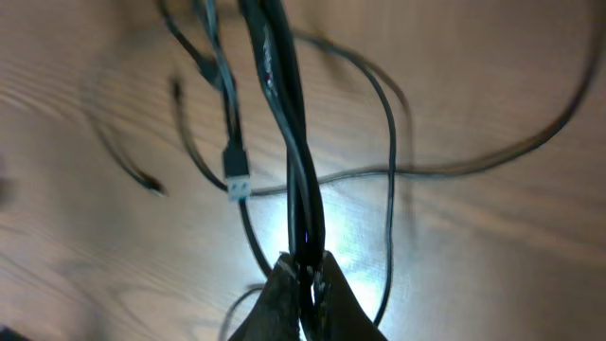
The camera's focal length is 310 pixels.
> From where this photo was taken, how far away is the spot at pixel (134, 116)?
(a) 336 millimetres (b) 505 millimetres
a
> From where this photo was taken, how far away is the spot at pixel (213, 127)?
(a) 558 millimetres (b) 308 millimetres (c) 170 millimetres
b
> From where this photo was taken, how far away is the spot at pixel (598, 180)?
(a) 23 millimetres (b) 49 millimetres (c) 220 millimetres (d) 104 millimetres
c
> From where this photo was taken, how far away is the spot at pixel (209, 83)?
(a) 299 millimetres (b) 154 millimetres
a
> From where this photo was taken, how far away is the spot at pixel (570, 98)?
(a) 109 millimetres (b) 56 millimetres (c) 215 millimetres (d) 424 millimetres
c
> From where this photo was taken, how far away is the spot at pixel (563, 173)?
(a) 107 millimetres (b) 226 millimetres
b
